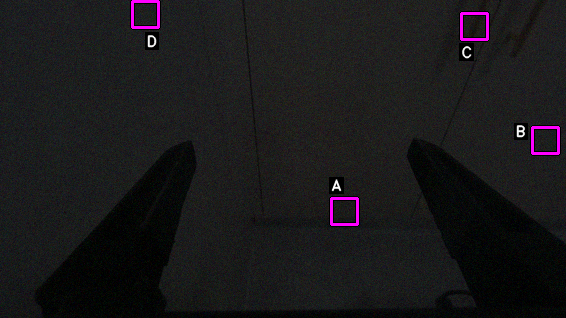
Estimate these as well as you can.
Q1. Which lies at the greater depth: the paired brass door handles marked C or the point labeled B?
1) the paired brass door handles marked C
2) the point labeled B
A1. 2

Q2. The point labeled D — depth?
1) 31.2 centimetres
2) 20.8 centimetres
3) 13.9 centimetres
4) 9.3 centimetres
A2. 2

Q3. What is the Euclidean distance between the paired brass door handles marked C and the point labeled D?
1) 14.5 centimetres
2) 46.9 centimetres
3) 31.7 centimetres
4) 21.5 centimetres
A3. 2

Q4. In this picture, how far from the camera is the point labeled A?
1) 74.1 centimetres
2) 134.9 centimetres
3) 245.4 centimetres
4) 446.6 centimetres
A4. 1

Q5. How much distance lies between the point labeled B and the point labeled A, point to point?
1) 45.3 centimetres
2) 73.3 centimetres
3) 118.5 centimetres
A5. 1

